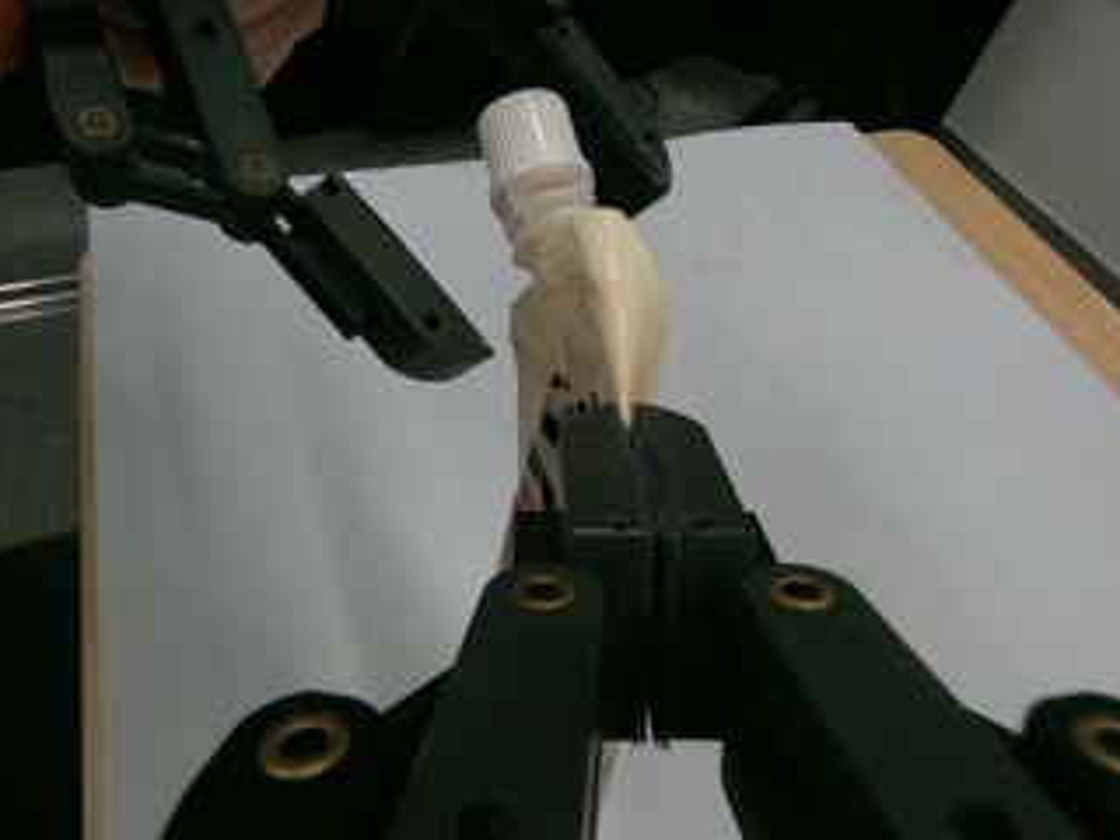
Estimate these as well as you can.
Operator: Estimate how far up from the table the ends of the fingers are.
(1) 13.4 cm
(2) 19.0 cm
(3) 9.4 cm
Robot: 2
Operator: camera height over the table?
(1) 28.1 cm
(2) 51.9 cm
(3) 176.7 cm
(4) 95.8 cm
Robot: 1
